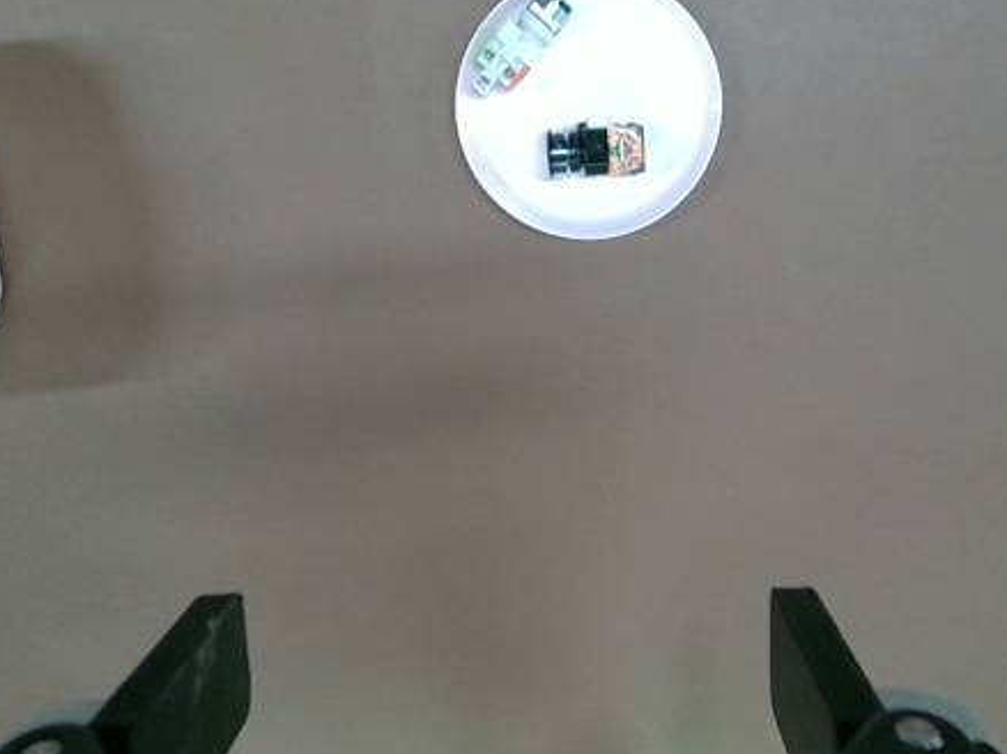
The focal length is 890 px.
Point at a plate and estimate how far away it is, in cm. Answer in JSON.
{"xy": [631, 60], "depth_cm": 62.3}
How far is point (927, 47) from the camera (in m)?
0.62
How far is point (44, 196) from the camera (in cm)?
65.1
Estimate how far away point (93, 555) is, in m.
0.70
